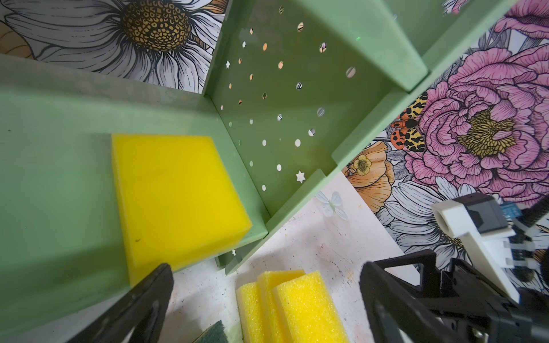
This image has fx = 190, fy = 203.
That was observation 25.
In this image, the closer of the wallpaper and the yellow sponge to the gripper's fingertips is the yellow sponge.
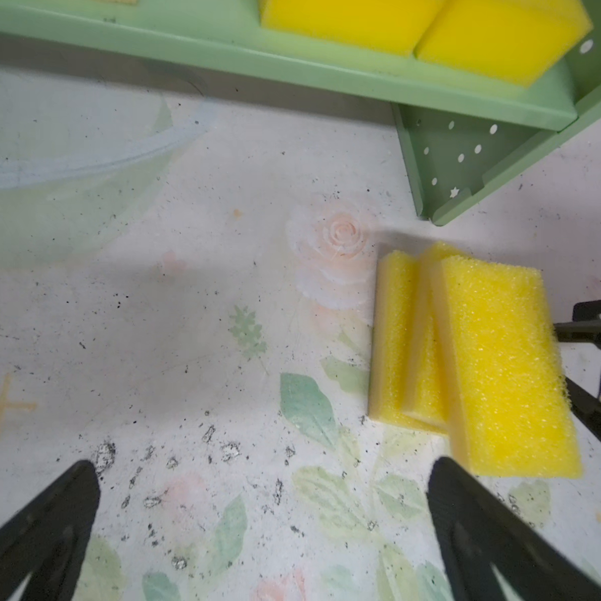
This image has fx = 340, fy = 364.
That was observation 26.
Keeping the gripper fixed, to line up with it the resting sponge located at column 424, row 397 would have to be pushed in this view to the left.
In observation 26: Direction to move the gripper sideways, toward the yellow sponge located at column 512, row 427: right.
